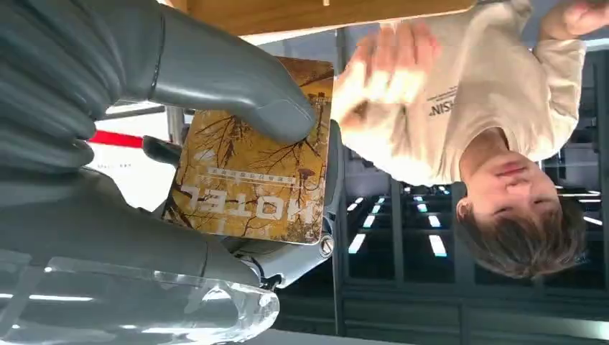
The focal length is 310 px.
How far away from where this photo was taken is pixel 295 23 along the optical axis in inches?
8.06

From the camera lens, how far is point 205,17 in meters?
0.21

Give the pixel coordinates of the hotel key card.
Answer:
(251, 169)
